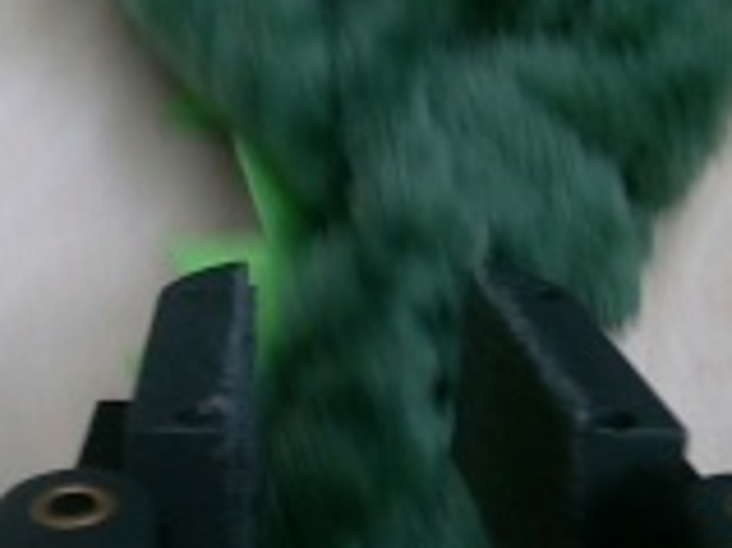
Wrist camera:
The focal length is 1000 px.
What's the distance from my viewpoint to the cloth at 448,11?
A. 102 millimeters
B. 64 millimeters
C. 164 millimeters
C
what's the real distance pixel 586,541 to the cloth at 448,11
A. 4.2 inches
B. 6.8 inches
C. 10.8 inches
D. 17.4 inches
A
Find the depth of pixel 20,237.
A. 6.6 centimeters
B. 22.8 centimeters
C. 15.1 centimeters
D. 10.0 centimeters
C
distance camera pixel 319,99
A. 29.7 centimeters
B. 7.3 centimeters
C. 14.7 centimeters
C
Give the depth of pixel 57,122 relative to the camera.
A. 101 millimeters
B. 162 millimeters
B
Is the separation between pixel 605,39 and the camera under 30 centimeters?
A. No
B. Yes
B
